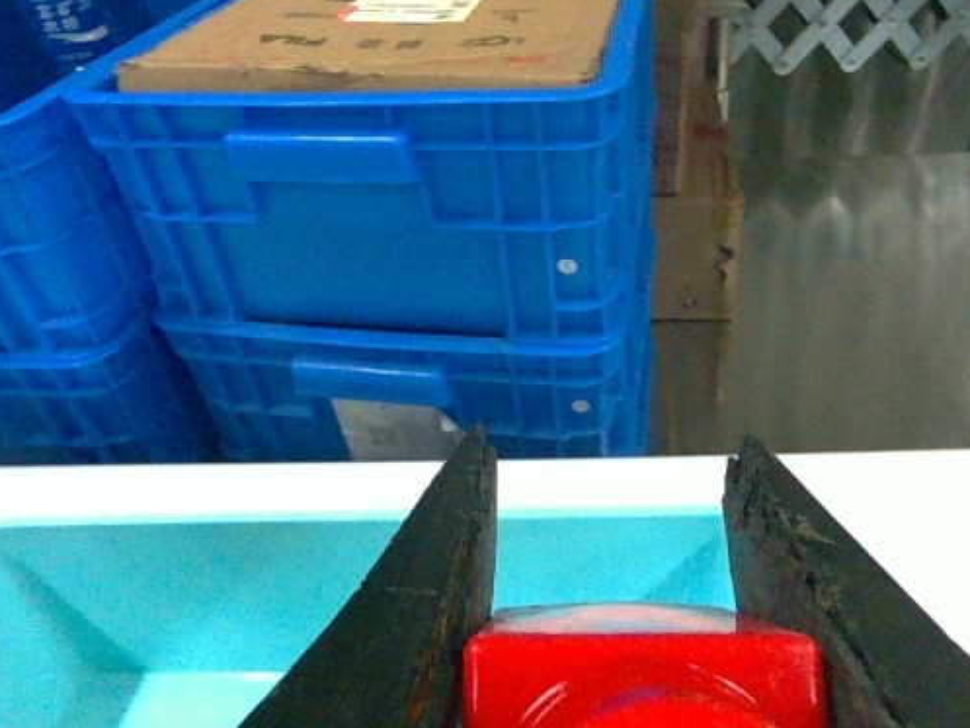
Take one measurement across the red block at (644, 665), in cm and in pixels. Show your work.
Real size: about 3.4 cm
Opposite edges: (465, 665), (822, 665)
Apparent size = 822 - 465 = 357 px
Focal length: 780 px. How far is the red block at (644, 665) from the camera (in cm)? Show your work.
Distance = focal length * real size / apparent size = 780 * 3.4 / 357 = 7.4 cm
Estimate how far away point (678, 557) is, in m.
0.306
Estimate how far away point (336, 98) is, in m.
0.403
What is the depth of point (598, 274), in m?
0.451
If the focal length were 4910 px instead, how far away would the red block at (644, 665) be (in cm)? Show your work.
Distance = focal length * real size / apparent size = 4910 * 3.4 / 357 = 46.8 cm
